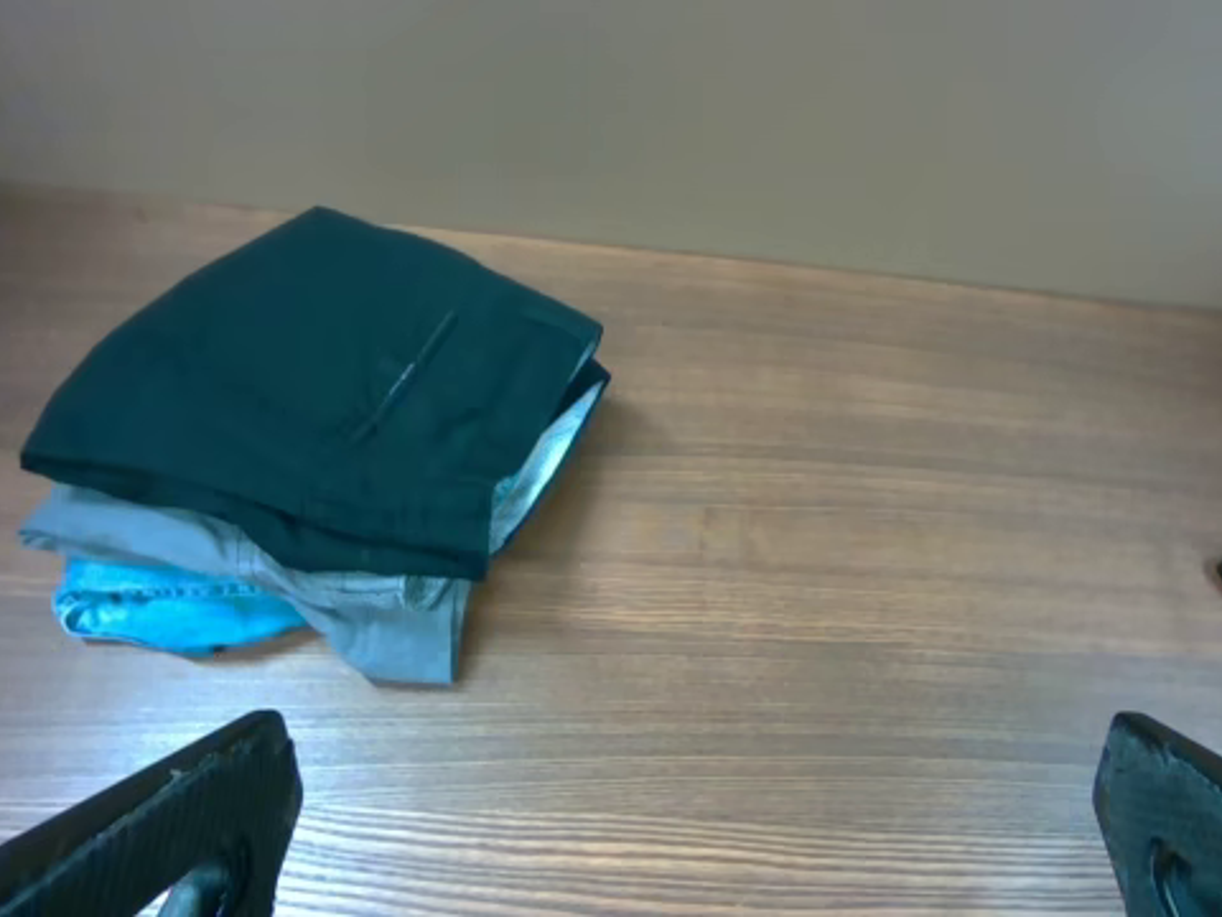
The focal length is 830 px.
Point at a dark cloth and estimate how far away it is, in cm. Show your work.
Position in the image: (314, 403)
Opposite edges: (129, 318), (521, 464)
Span in the image = sqrt((521 - 129)^2 + (464 - 318)^2) = 418 px
Real span ≈ 25.8 cm
Distance from the camera = focal length * real span / span in the image = 830 * 25.8 / 418 = 51.2 cm
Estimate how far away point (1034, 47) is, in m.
0.61
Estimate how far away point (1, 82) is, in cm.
62.7
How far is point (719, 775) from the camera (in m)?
0.51
